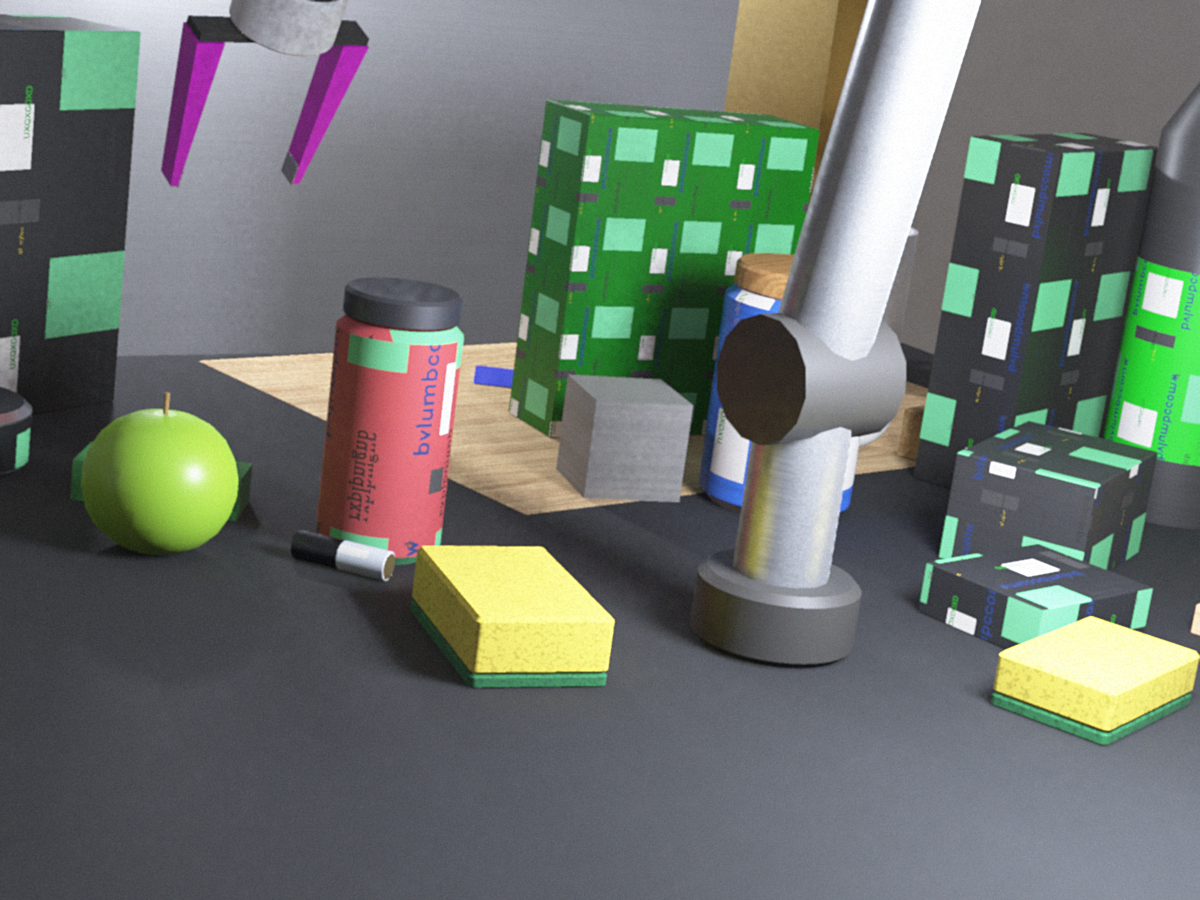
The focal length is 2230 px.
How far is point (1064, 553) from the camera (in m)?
1.195
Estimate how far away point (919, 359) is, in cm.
175.9
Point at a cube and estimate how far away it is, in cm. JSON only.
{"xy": [623, 438], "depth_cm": 125.2}
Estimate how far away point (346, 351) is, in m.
1.074
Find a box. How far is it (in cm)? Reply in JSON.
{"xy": [647, 243], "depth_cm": 136.9}
